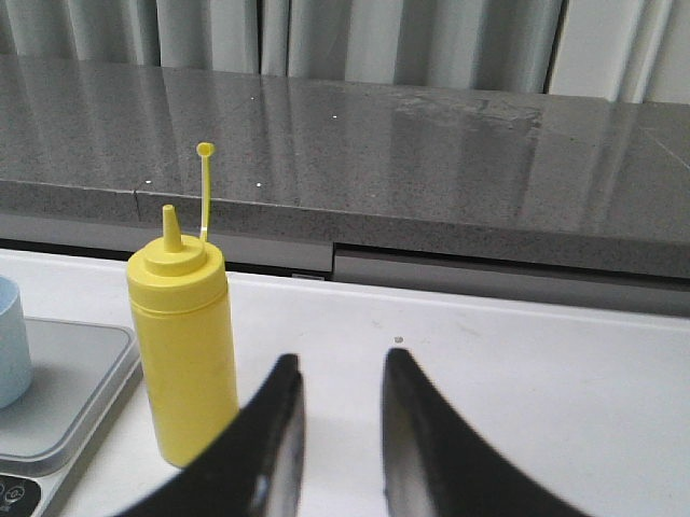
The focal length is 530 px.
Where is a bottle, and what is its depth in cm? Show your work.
Position in the image: (176, 274)
Opposite edges: (132, 311), (228, 301)
Span in the image = √((228 - 132)² + (311 - 301)²) = 97 px
Real span ≈ 5.9 cm
Distance from the camera = focal length · real span / span in the image = 530 · 5.9 / 97 = 32.2 cm
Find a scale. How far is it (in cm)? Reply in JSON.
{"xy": [84, 363], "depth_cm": 43.8}
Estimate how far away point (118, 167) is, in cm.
64.8
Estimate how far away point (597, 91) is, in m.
1.047
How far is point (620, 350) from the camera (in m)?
0.531
